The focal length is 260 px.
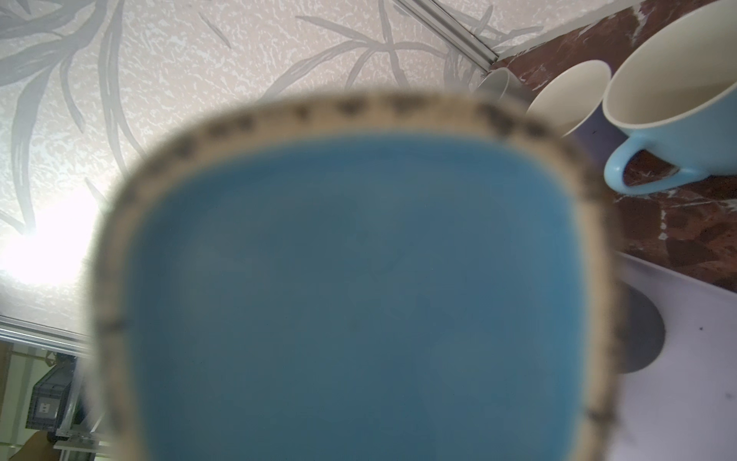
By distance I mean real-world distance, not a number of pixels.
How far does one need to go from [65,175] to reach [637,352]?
940 millimetres

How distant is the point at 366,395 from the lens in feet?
0.257

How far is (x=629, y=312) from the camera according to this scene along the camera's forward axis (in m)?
0.200

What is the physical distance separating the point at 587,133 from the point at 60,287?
102.4 centimetres

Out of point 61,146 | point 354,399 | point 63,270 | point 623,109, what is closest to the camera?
point 354,399

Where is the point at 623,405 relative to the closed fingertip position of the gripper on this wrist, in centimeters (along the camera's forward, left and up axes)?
(12.1, -22.3, -8.4)

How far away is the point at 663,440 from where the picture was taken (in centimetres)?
19.1

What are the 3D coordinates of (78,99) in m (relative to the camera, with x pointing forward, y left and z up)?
(0.521, 0.563, 0.251)

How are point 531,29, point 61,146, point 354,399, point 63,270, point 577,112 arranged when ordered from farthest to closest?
point 63,270, point 61,146, point 531,29, point 577,112, point 354,399

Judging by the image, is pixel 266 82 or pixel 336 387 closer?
pixel 336 387

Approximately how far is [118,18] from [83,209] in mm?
379

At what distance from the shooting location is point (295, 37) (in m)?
0.563

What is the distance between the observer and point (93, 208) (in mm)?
582

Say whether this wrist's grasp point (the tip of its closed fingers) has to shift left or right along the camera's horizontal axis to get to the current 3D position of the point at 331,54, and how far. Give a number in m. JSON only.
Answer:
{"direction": "left", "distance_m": 0.060}

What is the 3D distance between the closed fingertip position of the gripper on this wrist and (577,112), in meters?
0.390

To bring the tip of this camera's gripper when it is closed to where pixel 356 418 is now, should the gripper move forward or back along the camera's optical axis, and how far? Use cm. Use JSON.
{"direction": "back", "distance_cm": 1.8}

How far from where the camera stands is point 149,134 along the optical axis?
22.13 inches

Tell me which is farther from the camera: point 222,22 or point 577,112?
point 222,22

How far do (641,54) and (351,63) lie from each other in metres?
0.517

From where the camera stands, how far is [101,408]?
0.089 metres

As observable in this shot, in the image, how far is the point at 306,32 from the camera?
0.564m

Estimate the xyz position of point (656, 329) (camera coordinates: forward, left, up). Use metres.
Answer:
(0.204, -0.235, -0.071)

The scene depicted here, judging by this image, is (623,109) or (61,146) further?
(61,146)

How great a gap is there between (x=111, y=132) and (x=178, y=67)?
192mm

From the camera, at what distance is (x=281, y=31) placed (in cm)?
55.5

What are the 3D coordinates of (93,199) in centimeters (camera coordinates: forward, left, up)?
(57.7, 59.1, 7.0)

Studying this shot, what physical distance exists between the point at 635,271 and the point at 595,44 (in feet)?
1.048
